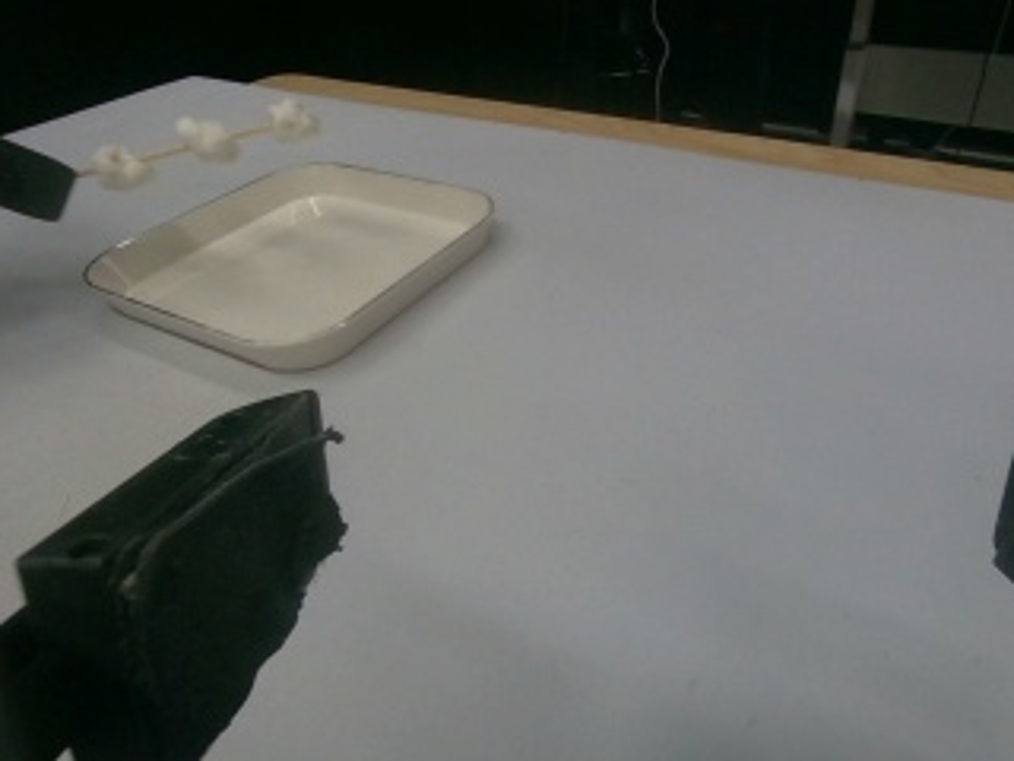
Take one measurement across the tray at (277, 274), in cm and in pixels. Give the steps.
Physical size ≈ 15.6 cm
Edge pixels: (168, 328), (467, 191)
Size in pixels = √((467 − 168)² + (328 − 191)²) = 329 px
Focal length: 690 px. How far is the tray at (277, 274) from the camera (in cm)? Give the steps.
Depth = focal length × physical size / size in pixels = 690 × 15.6 / 329 = 32.7 cm
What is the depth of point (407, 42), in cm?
151.2
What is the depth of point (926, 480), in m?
0.216
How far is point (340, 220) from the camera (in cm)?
37.8
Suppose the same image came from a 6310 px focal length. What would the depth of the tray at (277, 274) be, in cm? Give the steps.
Depth = focal length × physical size / size in pixels = 6310 × 15.6 / 329 = 299.2 cm
